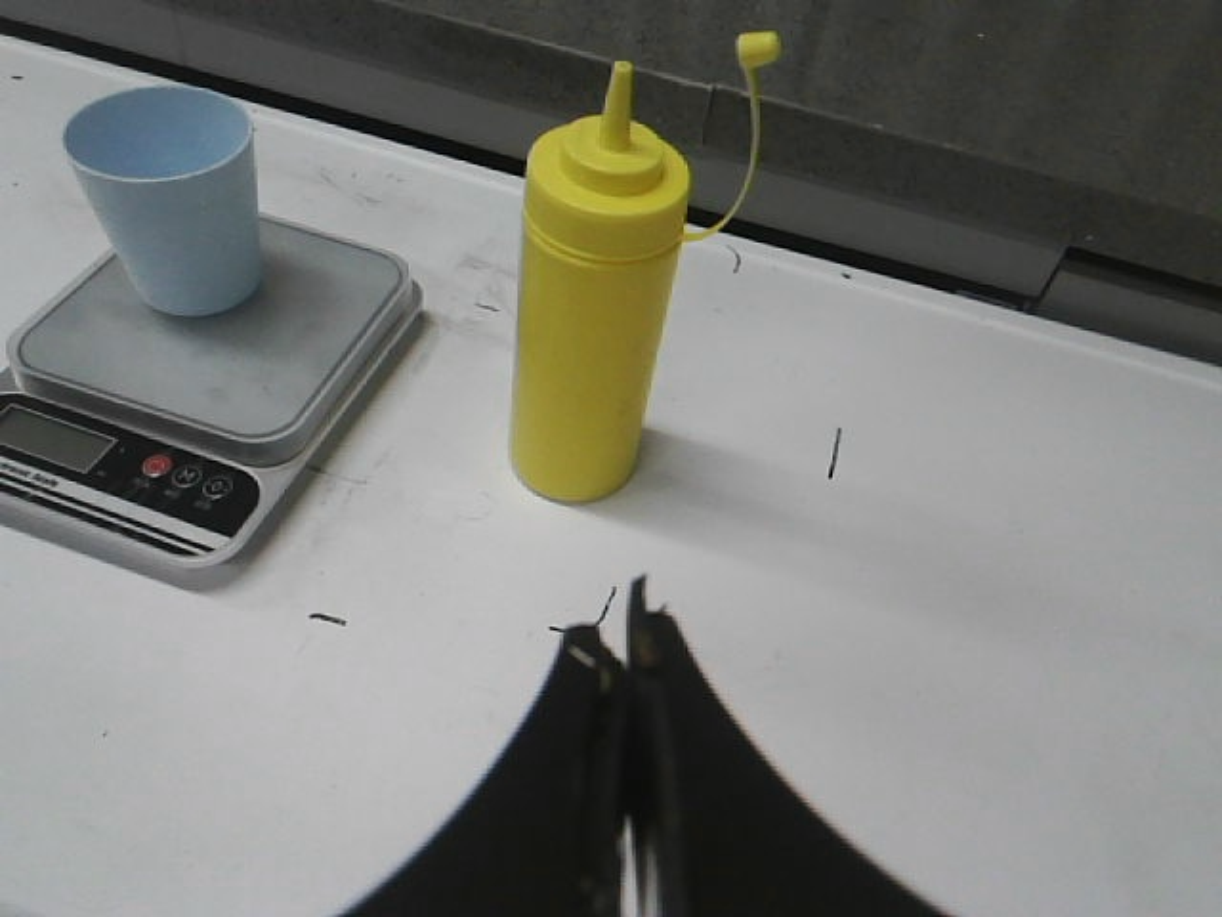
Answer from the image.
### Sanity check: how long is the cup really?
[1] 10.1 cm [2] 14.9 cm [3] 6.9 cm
[1] 10.1 cm

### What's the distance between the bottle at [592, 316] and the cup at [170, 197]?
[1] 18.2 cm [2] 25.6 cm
[1] 18.2 cm

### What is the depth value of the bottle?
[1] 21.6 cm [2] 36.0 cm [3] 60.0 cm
[2] 36.0 cm

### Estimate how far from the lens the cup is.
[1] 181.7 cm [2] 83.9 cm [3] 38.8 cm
[3] 38.8 cm

